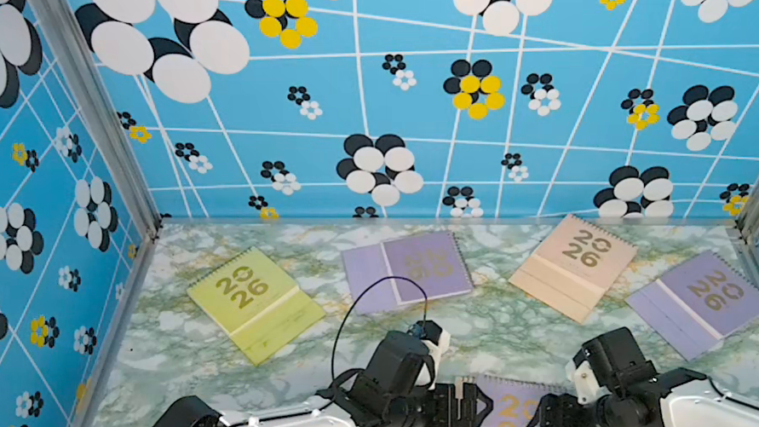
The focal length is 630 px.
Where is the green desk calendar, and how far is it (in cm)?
(258, 306), 109.4 cm
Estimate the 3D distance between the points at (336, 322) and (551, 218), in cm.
47.8
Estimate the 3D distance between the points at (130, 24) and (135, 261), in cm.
46.1
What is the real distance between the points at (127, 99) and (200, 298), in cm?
35.7
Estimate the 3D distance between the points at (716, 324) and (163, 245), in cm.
101.4
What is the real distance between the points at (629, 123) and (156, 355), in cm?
90.0
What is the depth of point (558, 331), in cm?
107.2
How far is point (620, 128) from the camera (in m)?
1.108
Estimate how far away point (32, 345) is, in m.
0.905
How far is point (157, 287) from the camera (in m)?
1.137
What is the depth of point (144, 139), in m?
1.124
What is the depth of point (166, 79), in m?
1.030
